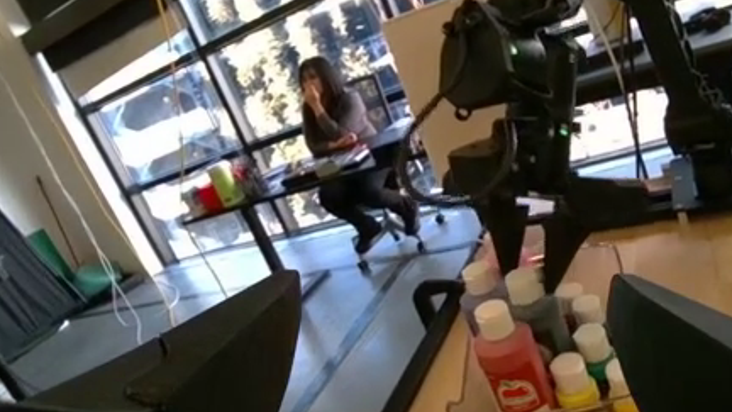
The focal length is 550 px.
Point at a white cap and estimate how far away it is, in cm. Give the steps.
Position in the image: (590, 338)
Edges: (585, 325), (601, 362)
Size in pixels = √((601 − 585)² + (362 − 325)²) = 40 px
Real size ≈ 3.4 cm
Distance from the camera = focal length × real size / size in pixels = 550 × 3.4 / 40 = 46.8 cm
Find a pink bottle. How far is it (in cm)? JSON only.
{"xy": [507, 350], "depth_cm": 43.4}
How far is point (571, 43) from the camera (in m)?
0.45
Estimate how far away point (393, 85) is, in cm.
357.4
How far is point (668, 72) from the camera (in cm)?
70.4
